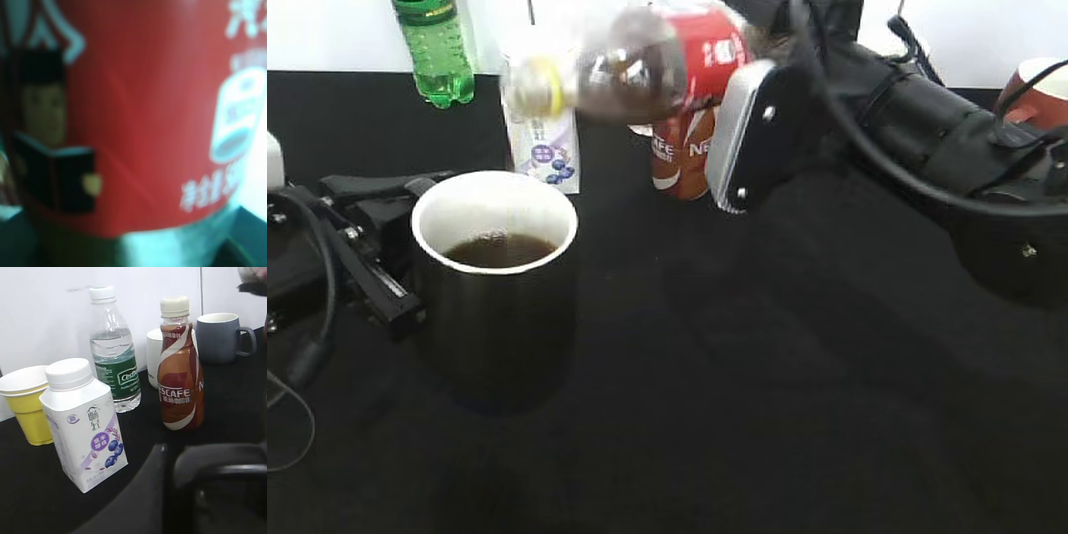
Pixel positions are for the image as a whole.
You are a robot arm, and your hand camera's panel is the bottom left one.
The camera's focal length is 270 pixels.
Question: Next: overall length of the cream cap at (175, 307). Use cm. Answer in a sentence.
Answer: In the real world, the longest dimension of the cream cap at (175, 307) is about 3.1 cm.

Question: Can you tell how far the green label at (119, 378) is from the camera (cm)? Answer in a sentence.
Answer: The camera is separated from the green label at (119, 378) by 37.4 cm.

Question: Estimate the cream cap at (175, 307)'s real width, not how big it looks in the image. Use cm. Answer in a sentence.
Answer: The breadth of the cream cap at (175, 307) is about 2.0 cm.

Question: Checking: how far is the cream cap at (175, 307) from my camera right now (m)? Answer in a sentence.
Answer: The cream cap at (175, 307) has a depth from the camera of 0.288 m.

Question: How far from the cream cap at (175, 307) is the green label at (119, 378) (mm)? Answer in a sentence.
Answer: The green label at (119, 378) and the cream cap at (175, 307) sit about 134 mm from each other.

